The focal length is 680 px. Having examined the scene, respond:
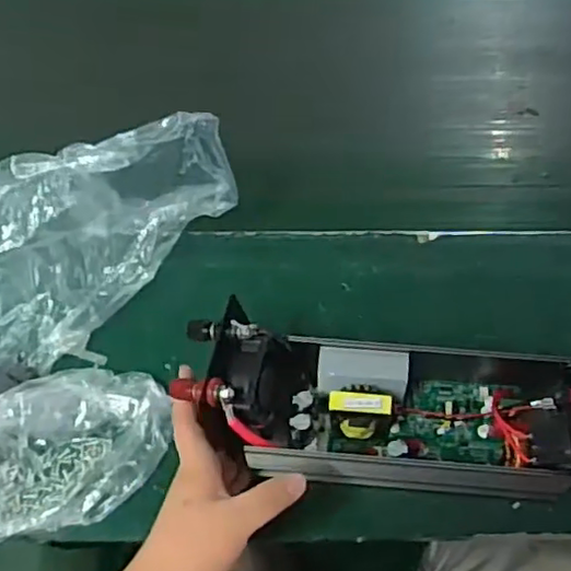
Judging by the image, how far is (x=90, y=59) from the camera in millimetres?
1498

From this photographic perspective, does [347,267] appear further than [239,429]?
Yes

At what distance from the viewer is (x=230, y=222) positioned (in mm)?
1566

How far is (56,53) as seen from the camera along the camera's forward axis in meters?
1.518

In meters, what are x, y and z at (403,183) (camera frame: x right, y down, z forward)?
(0.240, -0.205, 1.398)

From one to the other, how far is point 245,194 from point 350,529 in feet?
3.432

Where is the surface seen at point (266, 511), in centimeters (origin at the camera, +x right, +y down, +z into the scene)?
(-1.3, 14.6, 43.1)

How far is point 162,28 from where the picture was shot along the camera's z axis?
1.469 metres

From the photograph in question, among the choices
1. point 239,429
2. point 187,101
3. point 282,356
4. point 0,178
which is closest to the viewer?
point 239,429

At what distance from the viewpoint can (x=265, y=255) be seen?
63.0 cm

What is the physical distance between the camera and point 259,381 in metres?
0.494

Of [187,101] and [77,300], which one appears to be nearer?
[77,300]

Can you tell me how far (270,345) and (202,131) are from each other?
6.85 inches

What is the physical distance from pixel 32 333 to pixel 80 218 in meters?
0.124

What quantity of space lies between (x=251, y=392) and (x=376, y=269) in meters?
0.214

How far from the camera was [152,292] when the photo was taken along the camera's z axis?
0.606 meters

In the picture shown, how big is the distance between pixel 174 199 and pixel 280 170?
0.945m

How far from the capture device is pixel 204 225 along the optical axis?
60.73 inches

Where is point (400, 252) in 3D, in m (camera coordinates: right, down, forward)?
(0.110, -0.031, 0.649)

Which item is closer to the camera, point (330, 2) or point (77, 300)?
point (77, 300)

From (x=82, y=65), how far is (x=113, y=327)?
1.063 metres

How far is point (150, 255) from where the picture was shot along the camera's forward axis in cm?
61.0

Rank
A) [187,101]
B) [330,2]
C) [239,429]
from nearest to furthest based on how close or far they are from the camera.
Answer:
1. [239,429]
2. [330,2]
3. [187,101]
